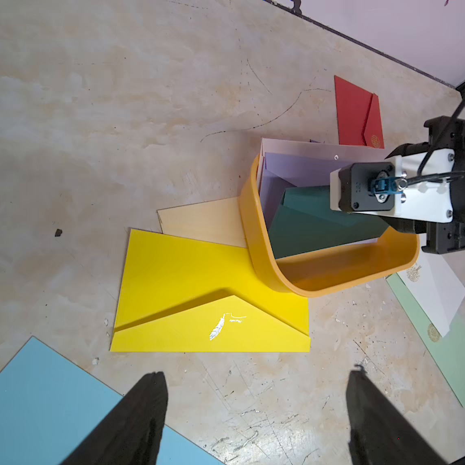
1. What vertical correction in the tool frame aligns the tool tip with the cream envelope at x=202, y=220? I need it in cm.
down 4.3 centimetres
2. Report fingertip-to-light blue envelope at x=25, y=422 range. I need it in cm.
approximately 22.9 centimetres
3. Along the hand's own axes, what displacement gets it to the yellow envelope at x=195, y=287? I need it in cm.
left 6.0 centimetres, down 9.3 centimetres, forward 17.6 centimetres
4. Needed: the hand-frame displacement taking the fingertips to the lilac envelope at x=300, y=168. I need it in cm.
right 5.7 centimetres, up 1.1 centimetres, forward 24.3 centimetres
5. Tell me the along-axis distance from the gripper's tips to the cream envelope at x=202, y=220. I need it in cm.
approximately 23.0 centimetres
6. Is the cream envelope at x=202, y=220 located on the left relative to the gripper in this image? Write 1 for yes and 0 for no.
1
